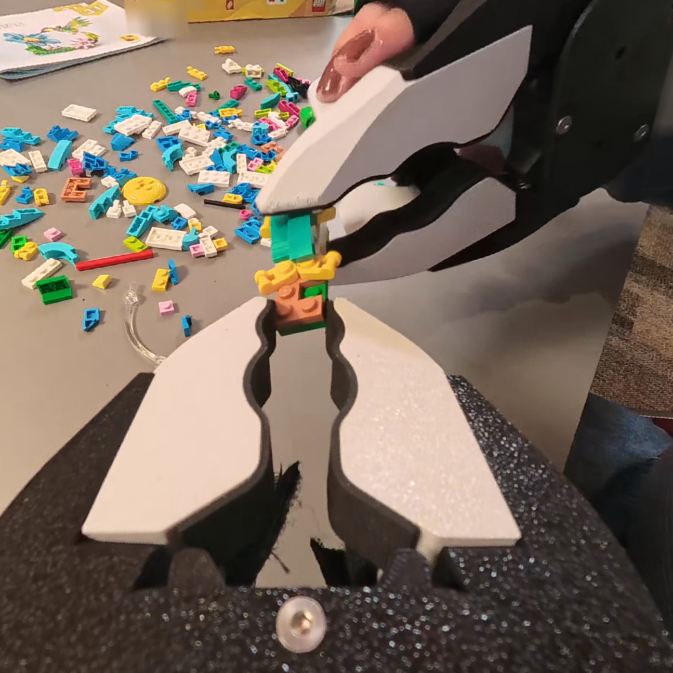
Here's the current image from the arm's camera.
Which of the booklet at pixel x=30, y=37 and the little lego build at pixel x=297, y=273 is at the greater distance from the camera?

the booklet

Which of point x=406, y=112 and point x=564, y=501 is at the greater distance from the camera?

point x=406, y=112

Which of point x=661, y=472 and point x=396, y=597 is at the greater distance from the camera?

point x=661, y=472

Which of point x=445, y=571 and point x=662, y=390 is at the greater distance from the camera?

point x=662, y=390

distance from the booklet at pixel x=30, y=37 to point x=564, y=501? Give it in centimetres. Roughly is fine.

61 cm

What's the depth of point x=252, y=493 in this frame? Give it in centimetres. Roughly is fine.

7 cm

What's the length of the vector from the little lego build at pixel x=297, y=273 to point x=406, y=112? Give it in centimetres. Roughly is fine.

6 cm

